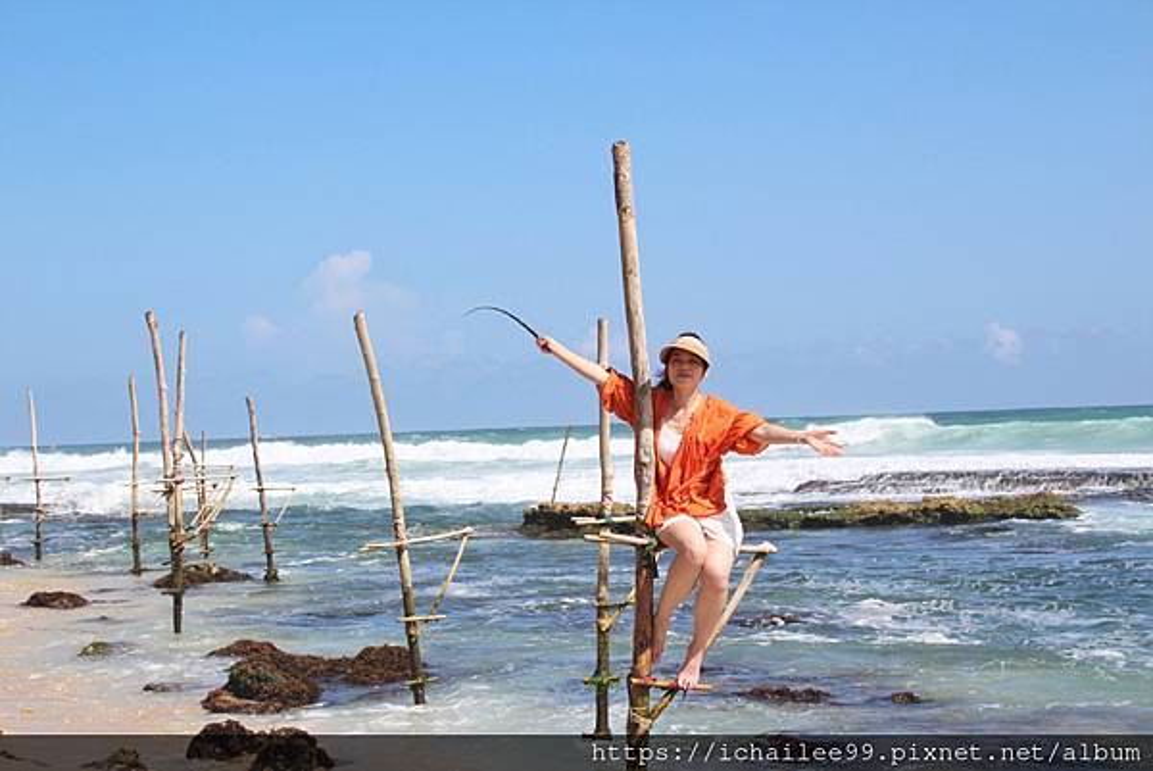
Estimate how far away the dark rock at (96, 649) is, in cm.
1373.4
